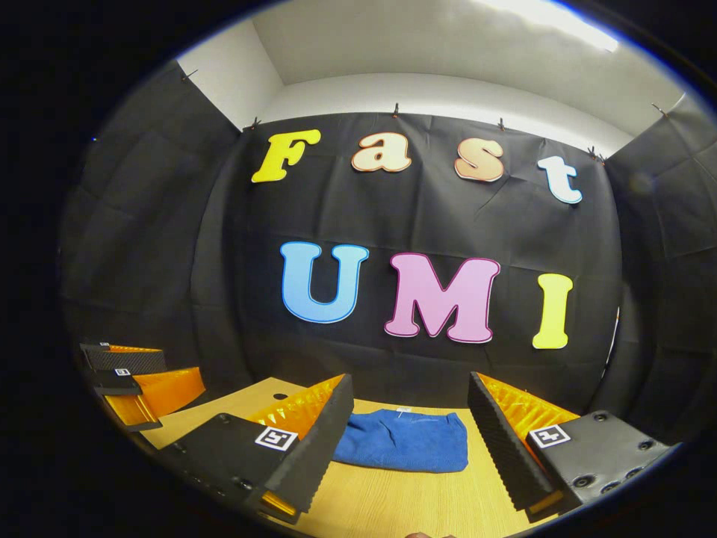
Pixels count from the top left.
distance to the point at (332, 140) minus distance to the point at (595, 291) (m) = 0.35
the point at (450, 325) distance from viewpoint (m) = 0.68
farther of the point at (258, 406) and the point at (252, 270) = point at (252, 270)
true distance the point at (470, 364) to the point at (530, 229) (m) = 0.57
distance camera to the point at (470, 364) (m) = 0.65
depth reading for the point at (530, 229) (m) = 0.66
